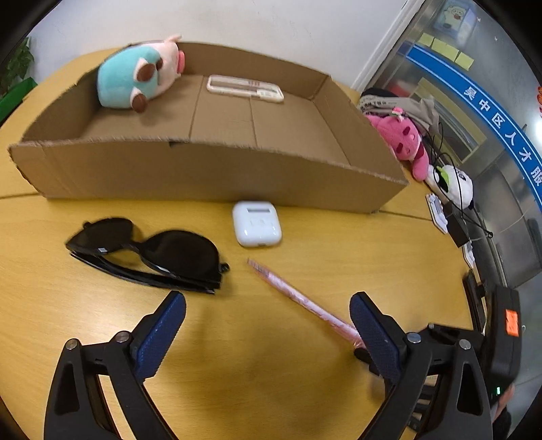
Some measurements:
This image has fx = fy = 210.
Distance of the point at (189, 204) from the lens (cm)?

18.7 cm.

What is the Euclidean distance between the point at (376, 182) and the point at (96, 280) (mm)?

That's roughly 281 mm.

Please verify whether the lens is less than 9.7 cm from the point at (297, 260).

no

